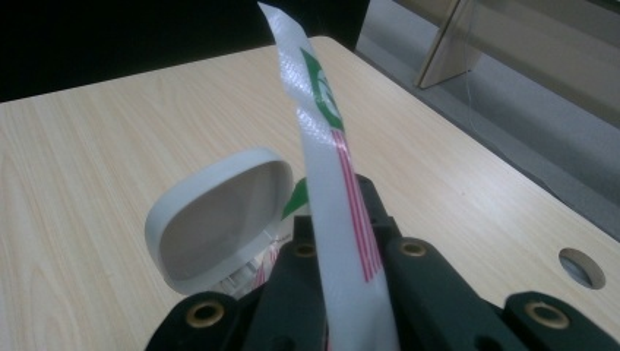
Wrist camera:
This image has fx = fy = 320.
From the viewpoint of this photo, the point at (591,110) is 1378 mm away.
From the lens, the point at (243,258) is about 181 mm away.
The 3D distance between the point at (499,269) and the point at (91,217) comes to 415 mm.
Subtracting the depth of the point at (394,302) from that of the point at (37,218) gives 223 mm.
